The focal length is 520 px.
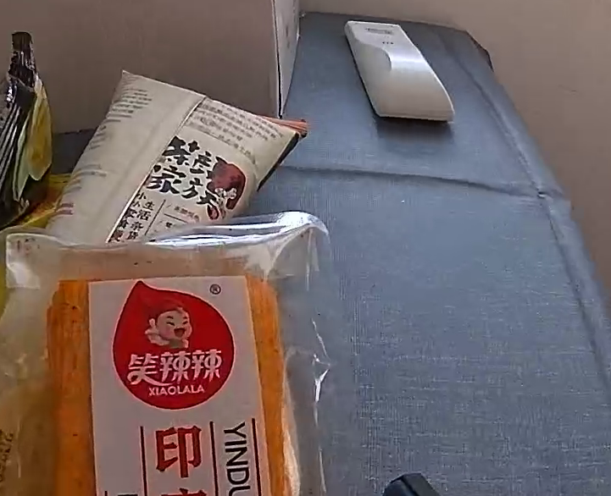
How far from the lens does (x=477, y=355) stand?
176 millimetres

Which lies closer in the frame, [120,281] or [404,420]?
[120,281]

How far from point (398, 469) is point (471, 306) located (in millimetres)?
73

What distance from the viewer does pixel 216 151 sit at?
0.173 m

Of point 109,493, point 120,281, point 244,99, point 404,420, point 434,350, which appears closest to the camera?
point 109,493

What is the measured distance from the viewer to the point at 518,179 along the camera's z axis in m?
0.258

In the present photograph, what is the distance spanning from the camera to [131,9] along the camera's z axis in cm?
22.6

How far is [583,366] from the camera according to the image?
0.175m

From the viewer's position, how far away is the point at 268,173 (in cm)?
19.2

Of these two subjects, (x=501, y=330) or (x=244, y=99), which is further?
(x=244, y=99)

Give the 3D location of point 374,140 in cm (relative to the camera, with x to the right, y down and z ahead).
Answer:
(3.8, -5.6, 27.2)

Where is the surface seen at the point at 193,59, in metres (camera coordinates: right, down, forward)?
(-0.051, -0.096, 0.248)

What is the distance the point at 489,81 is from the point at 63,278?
33.2 cm

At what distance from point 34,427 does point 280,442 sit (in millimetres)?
55

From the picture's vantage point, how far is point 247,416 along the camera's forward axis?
4.10 inches

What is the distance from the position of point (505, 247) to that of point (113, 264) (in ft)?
0.553

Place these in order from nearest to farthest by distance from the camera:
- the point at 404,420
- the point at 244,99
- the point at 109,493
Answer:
the point at 109,493
the point at 404,420
the point at 244,99

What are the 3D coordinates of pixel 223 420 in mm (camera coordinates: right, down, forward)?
(-16, 35, 102)

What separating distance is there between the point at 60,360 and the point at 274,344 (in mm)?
47

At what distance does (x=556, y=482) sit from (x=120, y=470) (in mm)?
133

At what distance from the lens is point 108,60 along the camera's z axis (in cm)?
24.3

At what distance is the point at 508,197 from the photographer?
24.5cm

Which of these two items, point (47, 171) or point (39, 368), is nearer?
point (39, 368)
